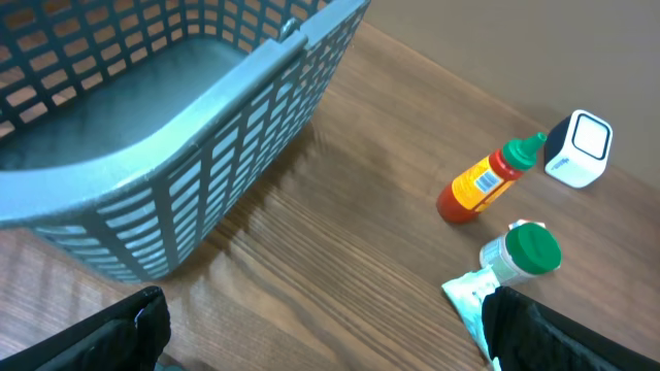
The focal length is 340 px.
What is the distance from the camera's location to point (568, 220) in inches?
23.46

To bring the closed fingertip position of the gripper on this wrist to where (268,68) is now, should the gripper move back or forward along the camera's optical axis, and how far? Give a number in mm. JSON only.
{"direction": "forward", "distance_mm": 67}

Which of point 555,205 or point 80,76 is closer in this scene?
point 80,76

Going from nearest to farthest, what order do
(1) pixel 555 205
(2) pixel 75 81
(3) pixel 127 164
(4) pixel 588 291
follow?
(3) pixel 127 164, (2) pixel 75 81, (4) pixel 588 291, (1) pixel 555 205

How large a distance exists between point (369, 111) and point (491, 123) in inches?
10.83

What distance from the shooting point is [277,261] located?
16.01 inches

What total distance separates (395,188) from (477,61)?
1.272 feet

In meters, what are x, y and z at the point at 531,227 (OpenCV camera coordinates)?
(0.267, 0.055, 0.443)

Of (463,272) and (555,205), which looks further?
(555,205)

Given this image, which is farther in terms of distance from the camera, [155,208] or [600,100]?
[600,100]

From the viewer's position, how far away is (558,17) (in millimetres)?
591

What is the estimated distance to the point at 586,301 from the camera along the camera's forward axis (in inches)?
20.05

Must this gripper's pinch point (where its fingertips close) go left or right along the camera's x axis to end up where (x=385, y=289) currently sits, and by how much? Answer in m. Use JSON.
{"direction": "right", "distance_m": 0.069}

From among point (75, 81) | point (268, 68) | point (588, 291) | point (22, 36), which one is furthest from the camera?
point (588, 291)

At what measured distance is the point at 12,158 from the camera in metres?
0.352

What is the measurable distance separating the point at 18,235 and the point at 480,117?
0.739 meters

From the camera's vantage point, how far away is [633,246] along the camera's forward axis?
606mm

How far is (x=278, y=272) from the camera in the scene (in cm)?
39.9

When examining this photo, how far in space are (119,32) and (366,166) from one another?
1.219ft

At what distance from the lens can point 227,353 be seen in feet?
1.119

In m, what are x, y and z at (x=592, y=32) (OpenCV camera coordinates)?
(0.463, -0.273, 0.587)

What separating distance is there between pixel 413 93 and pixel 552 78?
0.286m

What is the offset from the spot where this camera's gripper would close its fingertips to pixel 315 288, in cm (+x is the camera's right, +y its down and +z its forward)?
(-1.9, 8.9, 30.7)

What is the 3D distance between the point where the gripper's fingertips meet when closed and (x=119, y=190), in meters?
0.078

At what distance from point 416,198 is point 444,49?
1.268ft

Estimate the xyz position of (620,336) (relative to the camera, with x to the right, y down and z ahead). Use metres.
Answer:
(0.428, 0.223, 0.492)

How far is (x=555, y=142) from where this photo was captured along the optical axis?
2.122 feet
